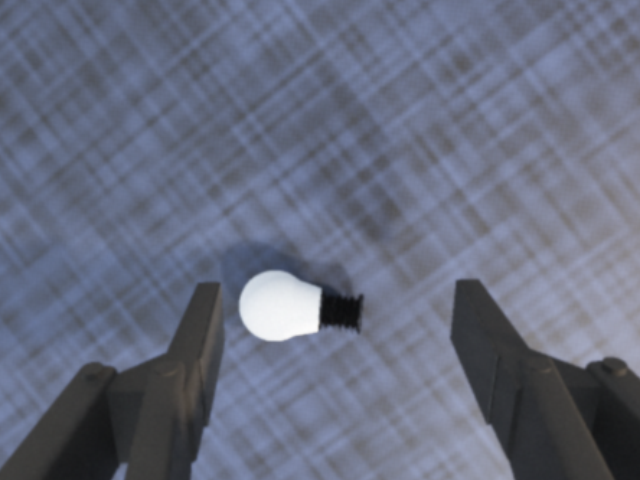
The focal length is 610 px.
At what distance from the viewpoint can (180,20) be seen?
205 millimetres

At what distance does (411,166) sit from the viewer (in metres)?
0.205

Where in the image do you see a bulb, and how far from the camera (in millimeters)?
(294, 307), 191 millimeters

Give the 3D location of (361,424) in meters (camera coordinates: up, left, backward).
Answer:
(-0.065, -0.014, -0.214)

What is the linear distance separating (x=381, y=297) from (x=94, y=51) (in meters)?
0.130

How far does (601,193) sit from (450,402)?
8.6 centimetres

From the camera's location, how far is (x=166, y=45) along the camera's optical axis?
205 mm

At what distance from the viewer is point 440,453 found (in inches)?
8.39

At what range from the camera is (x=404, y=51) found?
0.202 meters

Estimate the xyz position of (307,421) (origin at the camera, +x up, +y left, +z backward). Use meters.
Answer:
(-0.065, 0.004, -0.214)

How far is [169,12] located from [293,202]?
7.7 centimetres

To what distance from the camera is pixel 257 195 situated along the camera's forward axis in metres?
0.208

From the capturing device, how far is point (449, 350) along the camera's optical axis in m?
0.210

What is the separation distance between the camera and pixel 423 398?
212 millimetres
